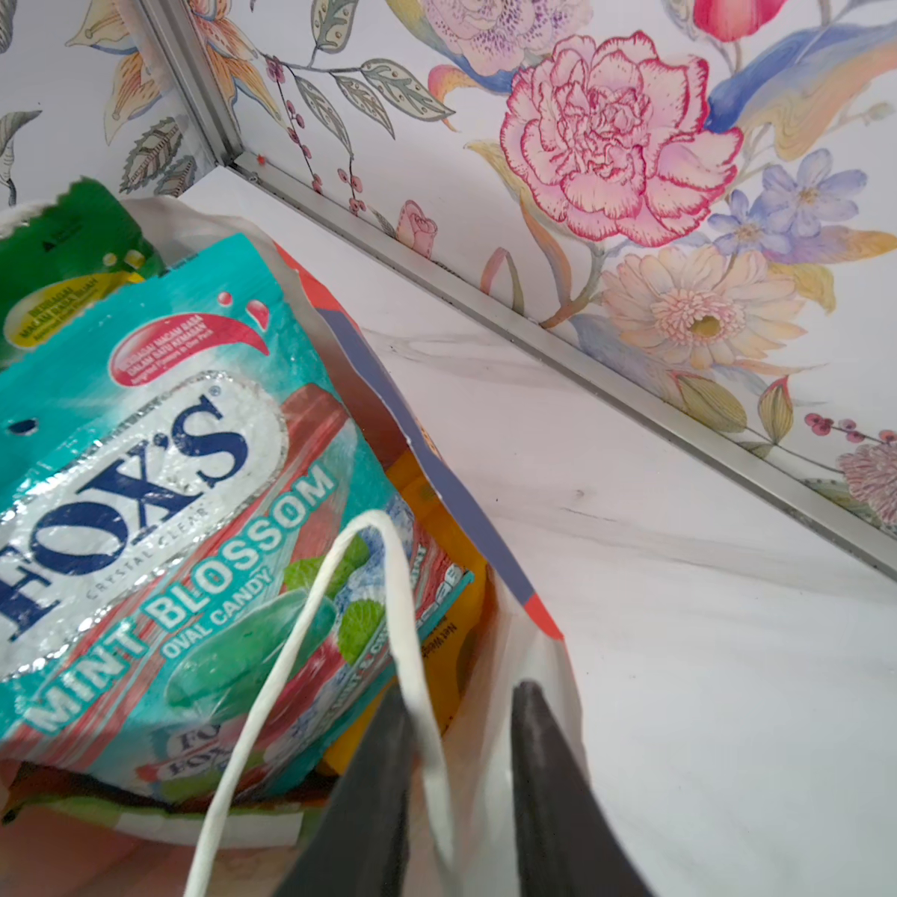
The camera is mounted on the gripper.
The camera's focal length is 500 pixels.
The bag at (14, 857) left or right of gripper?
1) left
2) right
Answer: 1
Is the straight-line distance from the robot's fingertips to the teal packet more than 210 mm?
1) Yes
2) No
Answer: 2
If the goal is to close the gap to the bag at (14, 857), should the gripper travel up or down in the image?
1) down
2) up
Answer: 1
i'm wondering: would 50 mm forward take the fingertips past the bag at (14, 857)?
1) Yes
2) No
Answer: 1
